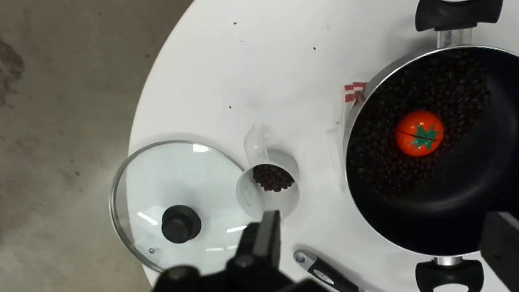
Q1. Can I get the width of the tomato at (419, 133)? Answer in a sentence.
A1. Side to side, the width of the tomato at (419, 133) is about 2.5 inches.

Q2. How far away does the black pot at (517, 202) sit from the point where this was shot? Answer in a sentence.
A2. From where the picture was taken, the black pot at (517, 202) is about 17.4 inches away.

